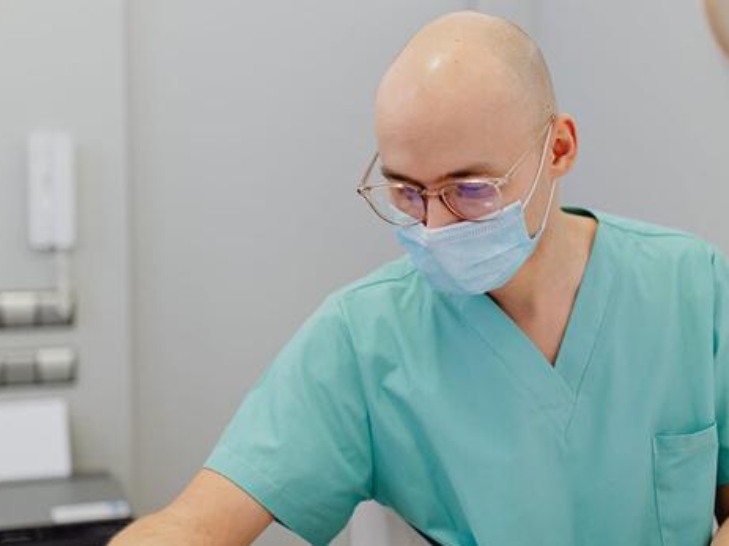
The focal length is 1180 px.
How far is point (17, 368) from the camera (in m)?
2.416
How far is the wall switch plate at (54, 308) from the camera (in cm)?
241.8
